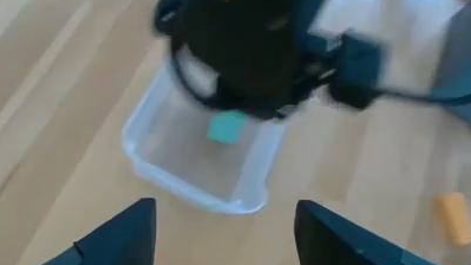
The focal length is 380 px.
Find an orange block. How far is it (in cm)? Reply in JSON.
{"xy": [453, 212], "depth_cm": 46.2}
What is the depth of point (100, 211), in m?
0.381
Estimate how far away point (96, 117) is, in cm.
40.6
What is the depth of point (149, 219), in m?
0.095
